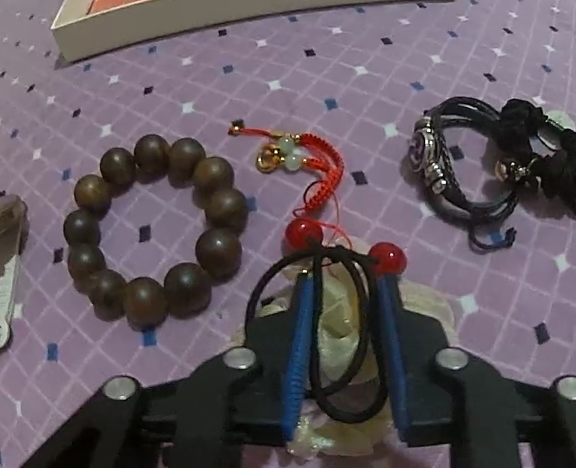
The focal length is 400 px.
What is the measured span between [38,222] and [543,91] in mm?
316

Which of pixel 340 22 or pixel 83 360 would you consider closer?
pixel 83 360

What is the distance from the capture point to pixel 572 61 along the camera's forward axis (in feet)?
0.718

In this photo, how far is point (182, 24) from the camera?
0.840 ft

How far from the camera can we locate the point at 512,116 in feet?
0.556

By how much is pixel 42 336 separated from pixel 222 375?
0.137 m

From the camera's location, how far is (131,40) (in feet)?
0.844

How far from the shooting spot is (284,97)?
0.216 m

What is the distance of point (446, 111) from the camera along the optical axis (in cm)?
19.0

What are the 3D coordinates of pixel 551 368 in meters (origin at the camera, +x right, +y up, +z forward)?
(0.106, -0.061, 0.134)

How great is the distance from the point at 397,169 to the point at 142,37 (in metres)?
0.212

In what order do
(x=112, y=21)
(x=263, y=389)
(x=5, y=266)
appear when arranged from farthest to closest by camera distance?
1. (x=112, y=21)
2. (x=5, y=266)
3. (x=263, y=389)

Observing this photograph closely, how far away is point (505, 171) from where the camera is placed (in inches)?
6.37

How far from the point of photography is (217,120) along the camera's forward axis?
0.213 metres

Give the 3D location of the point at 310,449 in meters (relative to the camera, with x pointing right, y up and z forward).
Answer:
(0.005, -0.073, 0.120)

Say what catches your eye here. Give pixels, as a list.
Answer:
- flower hair tie [336,337]

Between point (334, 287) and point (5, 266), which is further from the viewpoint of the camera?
point (5, 266)

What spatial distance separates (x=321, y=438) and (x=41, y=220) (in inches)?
7.04
